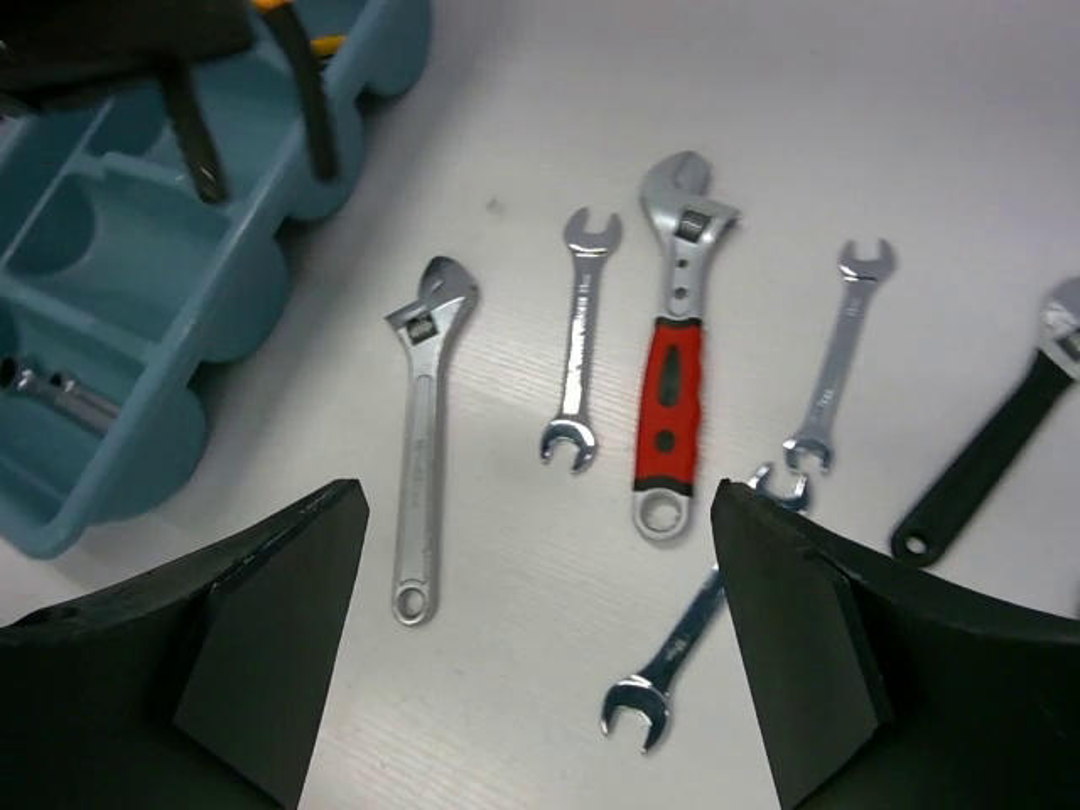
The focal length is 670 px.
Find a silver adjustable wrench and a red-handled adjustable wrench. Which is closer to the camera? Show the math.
Silver adjustable wrench: at (419, 456), depth ≈ 42.1 cm
Red-handled adjustable wrench: at (672, 388), depth ≈ 38.1 cm
Compare the depths: 38.1 < 42.1
Closer: red-handled adjustable wrench
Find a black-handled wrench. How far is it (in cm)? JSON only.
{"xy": [988, 464], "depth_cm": 33.0}
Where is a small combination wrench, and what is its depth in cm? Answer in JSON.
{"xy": [577, 355], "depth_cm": 41.9}
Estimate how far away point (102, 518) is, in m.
0.407
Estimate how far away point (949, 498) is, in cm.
33.0
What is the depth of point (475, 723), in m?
0.364
